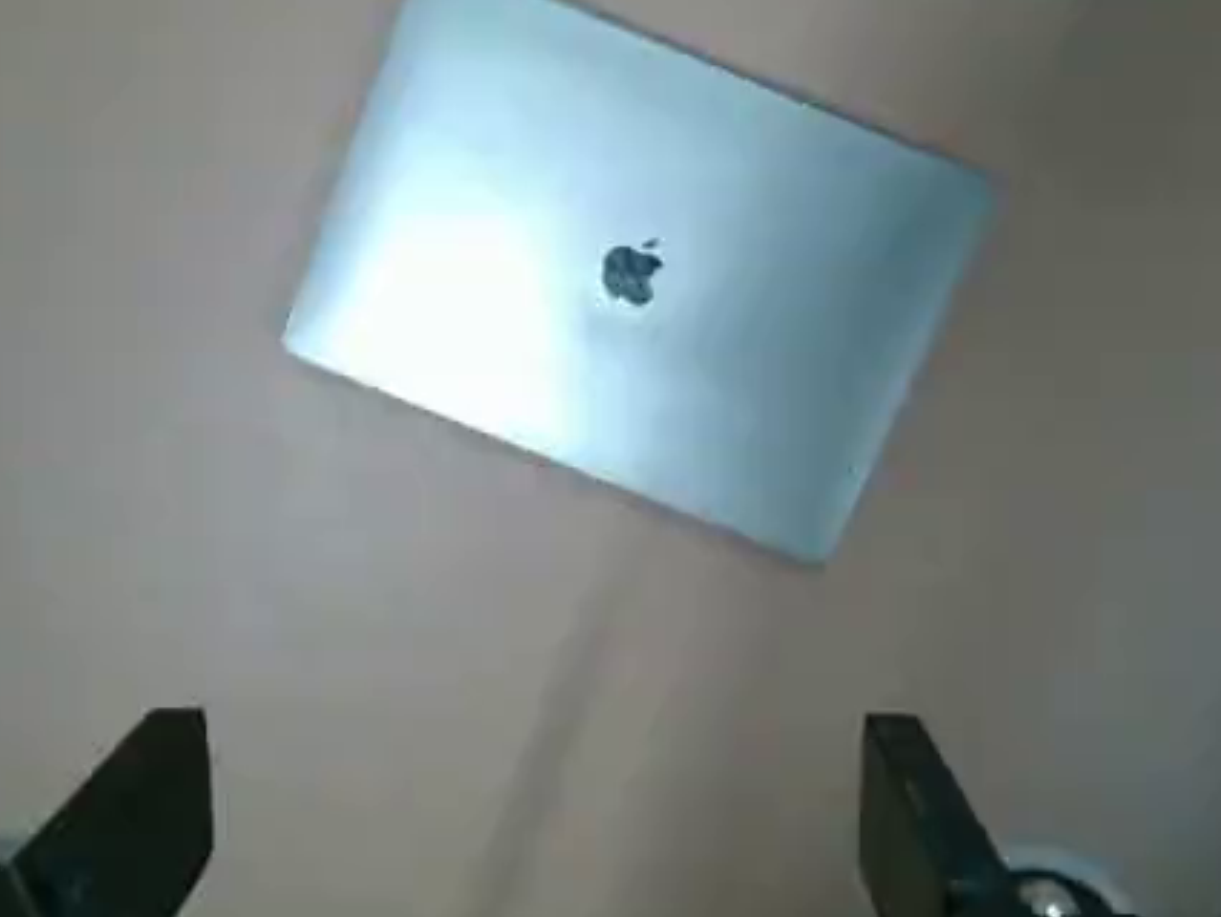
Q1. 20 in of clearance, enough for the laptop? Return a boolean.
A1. true

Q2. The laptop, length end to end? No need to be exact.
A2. about 12 in

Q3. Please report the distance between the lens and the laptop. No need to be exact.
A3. about 22 in

